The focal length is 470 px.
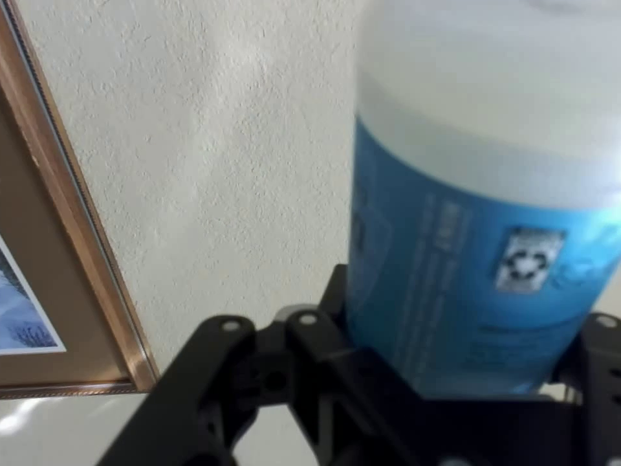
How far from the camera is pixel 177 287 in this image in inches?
23.94

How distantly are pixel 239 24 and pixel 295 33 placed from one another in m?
0.05

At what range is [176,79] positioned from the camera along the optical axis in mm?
433

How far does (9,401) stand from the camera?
29.96 inches

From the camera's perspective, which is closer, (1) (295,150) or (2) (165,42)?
(2) (165,42)

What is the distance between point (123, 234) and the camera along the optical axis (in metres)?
0.55

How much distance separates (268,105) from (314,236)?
0.559 ft

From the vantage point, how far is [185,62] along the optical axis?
424 millimetres

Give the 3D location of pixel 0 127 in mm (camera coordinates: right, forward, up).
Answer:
(-280, 447, 96)

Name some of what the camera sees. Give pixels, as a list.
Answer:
- bottle (475, 259)

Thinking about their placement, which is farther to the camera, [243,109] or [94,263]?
[94,263]

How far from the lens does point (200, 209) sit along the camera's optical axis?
529 millimetres

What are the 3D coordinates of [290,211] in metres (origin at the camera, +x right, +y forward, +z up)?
(-0.022, 0.534, 0.024)

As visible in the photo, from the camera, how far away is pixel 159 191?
0.51m

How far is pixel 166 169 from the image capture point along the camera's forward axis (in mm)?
495

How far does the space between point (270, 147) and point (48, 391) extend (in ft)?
1.72

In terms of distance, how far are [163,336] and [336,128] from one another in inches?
15.45
